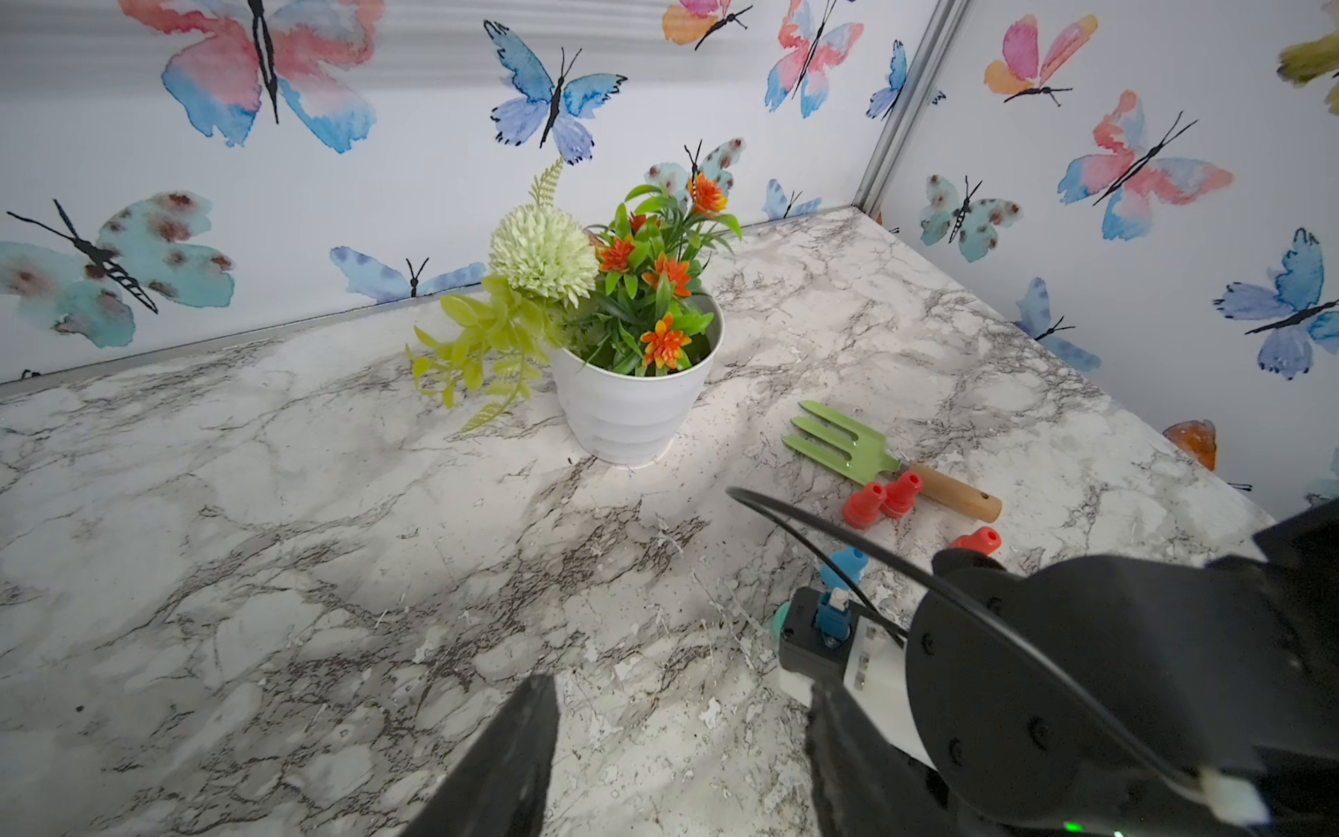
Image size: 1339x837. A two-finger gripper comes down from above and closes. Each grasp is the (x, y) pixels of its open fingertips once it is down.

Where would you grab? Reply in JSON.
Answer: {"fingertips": [[849, 478], [871, 548]]}

